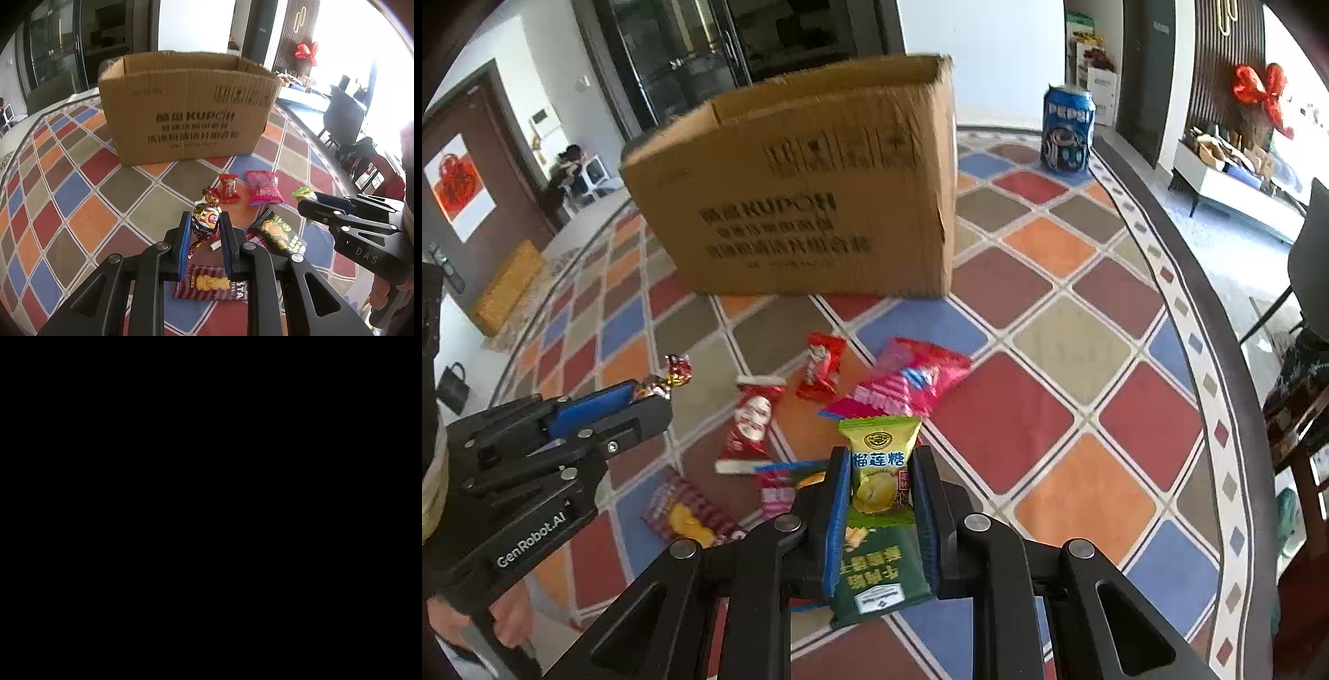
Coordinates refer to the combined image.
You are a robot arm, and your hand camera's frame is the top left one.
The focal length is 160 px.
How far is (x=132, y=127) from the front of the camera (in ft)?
0.597

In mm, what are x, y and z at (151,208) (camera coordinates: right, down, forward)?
(-72, 44, 202)

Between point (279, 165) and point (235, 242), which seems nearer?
point (235, 242)

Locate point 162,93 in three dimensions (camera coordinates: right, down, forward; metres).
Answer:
(-0.046, -0.091, 0.154)

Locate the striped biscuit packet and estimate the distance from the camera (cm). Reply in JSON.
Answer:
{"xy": [207, 284], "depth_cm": 14.2}

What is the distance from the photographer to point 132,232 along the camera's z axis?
177mm

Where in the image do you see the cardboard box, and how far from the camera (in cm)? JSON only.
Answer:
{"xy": [186, 111], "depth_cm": 18.2}

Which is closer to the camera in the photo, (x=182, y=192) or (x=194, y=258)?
(x=194, y=258)

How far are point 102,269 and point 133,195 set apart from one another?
0.542 ft

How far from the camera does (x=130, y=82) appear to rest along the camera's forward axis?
5.23 inches

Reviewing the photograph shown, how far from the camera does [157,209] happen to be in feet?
0.662

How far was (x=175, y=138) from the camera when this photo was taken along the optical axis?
0.214m

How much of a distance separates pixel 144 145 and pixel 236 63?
9.38 inches

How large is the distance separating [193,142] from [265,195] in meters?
0.125

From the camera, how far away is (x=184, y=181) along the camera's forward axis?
9.23 inches

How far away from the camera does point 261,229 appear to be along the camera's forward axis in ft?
0.594

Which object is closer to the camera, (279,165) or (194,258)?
(194,258)

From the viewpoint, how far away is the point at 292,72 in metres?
1.880

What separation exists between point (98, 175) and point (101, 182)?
0.020 m
